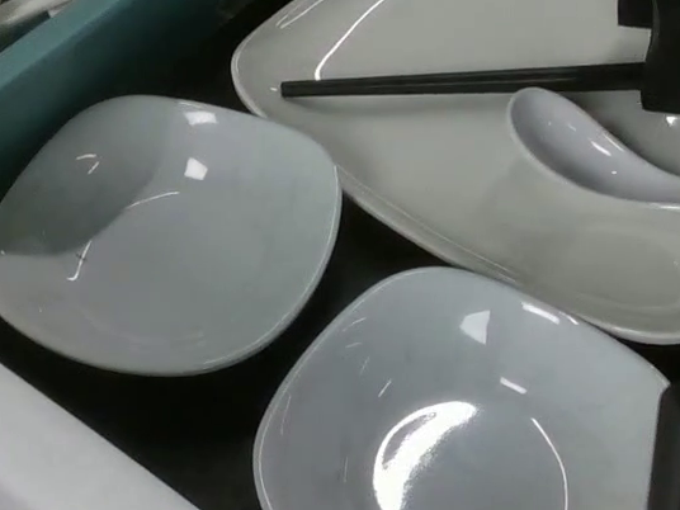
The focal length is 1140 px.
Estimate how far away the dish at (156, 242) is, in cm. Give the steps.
Actual span ≈ 12.7 cm
Edge pixels: (13, 188), (312, 287)
Span in the image = √((312 − 13)² + (287 − 188)²) = 315 px
Distance from the camera = focal length × actual span ÷ span in the image = 1140 × 12.7 ÷ 315 = 46.0 cm
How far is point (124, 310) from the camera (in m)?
0.434
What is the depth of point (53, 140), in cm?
46.3
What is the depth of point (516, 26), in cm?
53.7
